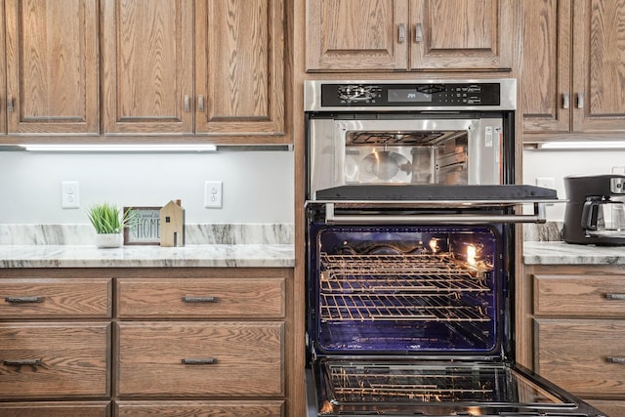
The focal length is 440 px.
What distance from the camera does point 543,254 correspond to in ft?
5.22

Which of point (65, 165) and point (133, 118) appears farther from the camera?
point (65, 165)

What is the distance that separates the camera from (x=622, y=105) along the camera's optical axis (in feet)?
6.29

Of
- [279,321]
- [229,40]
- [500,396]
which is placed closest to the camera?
[500,396]

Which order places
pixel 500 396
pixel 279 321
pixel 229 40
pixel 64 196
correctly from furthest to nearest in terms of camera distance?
pixel 64 196, pixel 229 40, pixel 279 321, pixel 500 396

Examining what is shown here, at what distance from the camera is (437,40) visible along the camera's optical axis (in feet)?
5.22

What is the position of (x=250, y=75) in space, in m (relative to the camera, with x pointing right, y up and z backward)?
(-0.27, 0.57, -1.89)

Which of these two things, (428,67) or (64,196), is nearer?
(428,67)

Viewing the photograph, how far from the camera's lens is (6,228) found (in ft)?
7.23

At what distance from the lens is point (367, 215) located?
4.72 ft

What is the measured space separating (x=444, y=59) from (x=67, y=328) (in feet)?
5.46

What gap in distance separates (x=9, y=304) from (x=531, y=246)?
212 cm

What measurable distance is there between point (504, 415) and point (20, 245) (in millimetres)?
2248

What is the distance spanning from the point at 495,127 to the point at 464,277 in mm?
564

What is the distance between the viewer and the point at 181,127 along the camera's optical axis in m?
1.91

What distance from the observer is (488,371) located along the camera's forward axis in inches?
54.8

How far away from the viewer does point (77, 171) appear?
225 cm

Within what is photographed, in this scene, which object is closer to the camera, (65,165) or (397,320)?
(397,320)

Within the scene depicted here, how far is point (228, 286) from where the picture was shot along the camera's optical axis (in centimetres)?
158

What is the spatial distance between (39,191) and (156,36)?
1.04m

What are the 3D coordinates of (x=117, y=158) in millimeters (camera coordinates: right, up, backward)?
(-999, 255, -2246)

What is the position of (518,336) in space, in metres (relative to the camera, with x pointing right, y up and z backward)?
(0.72, -0.45, -1.53)

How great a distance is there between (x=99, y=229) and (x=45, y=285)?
1.55 feet
